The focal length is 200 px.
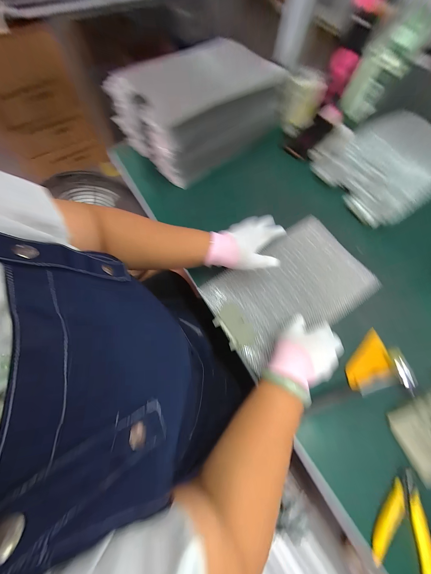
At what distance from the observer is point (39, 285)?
17.7cm

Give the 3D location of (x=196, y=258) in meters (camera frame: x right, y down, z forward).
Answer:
(-0.034, -0.050, 0.349)

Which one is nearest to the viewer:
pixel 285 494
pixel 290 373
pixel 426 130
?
pixel 290 373

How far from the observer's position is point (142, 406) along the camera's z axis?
17.7 centimetres

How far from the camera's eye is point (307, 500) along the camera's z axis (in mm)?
419

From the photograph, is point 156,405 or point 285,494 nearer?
point 156,405

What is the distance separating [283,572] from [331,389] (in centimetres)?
36.1

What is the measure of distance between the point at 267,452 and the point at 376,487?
234 millimetres

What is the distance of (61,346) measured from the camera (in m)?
0.153

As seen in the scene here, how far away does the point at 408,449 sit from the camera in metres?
0.315

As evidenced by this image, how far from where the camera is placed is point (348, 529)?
11.45 inches

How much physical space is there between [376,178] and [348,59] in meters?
0.406

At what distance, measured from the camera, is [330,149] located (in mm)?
566

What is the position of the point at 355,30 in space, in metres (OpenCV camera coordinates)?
(0.358, -0.655, 0.510)

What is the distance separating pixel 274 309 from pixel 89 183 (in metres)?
0.824

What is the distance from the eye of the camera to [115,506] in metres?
0.132

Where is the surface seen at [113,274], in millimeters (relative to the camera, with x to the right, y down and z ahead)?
(-127, -16, 250)

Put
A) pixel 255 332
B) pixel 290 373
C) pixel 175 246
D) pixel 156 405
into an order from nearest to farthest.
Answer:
pixel 156 405, pixel 290 373, pixel 175 246, pixel 255 332

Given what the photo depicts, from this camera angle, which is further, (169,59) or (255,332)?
(169,59)

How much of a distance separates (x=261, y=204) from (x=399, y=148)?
0.369 metres

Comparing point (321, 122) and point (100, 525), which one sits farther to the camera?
point (321, 122)

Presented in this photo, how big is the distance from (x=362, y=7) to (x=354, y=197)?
433 mm

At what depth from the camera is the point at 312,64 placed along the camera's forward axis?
0.508m
